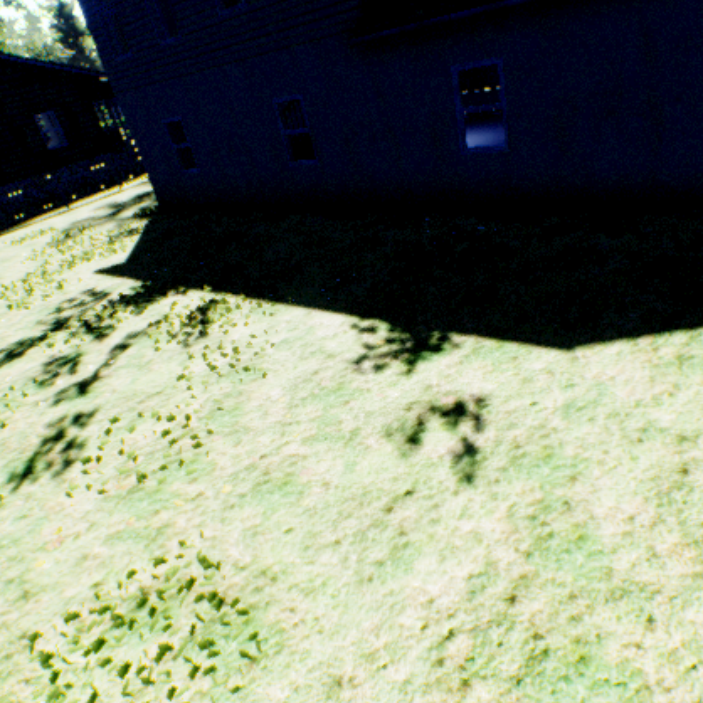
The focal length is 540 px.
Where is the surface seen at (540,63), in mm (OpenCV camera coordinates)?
(3194, -4842, 9175)

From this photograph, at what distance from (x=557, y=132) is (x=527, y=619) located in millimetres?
8678

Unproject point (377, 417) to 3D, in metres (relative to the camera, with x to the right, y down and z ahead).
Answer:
(0.28, 0.70, 5.58)

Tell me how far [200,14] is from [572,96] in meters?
9.39

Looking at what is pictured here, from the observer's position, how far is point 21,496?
18.9 ft

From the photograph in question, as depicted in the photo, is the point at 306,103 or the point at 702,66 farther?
the point at 306,103

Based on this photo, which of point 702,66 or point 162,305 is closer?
point 702,66

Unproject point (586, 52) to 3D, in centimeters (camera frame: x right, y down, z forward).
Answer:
(375, -475, 869)

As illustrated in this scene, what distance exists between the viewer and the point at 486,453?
4.77m

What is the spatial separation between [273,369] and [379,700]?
441 centimetres

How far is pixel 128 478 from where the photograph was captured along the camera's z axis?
18.4 feet

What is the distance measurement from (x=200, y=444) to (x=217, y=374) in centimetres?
150

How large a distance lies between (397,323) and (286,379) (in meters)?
1.72

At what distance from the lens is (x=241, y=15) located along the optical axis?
41.6ft

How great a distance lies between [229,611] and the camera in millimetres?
3931

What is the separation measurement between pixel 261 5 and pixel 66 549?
39.1ft

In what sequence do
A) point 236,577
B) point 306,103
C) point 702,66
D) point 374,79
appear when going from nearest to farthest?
point 236,577 < point 702,66 < point 374,79 < point 306,103

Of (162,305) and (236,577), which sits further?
(162,305)

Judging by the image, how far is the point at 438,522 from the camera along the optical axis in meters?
4.22

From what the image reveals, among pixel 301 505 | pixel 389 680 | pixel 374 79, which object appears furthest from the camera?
pixel 374 79

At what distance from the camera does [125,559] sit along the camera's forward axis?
4.63 m

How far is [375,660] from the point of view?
3367 mm

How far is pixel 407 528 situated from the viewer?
13.9 feet
